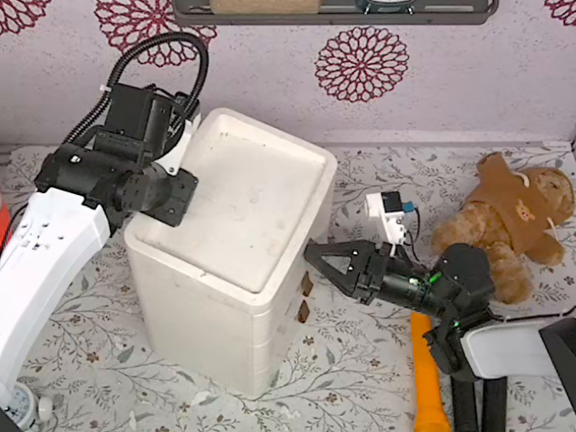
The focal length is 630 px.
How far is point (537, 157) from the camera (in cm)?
123.2
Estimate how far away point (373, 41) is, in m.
1.117
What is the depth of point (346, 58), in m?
1.143
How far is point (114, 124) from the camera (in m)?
0.617
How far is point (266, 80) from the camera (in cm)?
117.7
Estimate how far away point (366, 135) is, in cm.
128.1
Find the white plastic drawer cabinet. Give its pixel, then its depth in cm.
(223, 292), 73.7 cm
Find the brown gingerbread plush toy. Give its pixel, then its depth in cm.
(510, 216), 102.4 cm
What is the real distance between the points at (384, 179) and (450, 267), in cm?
48.9
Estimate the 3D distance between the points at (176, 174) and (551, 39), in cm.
76.5
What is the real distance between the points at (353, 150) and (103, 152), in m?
0.715
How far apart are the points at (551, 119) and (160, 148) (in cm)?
91.7
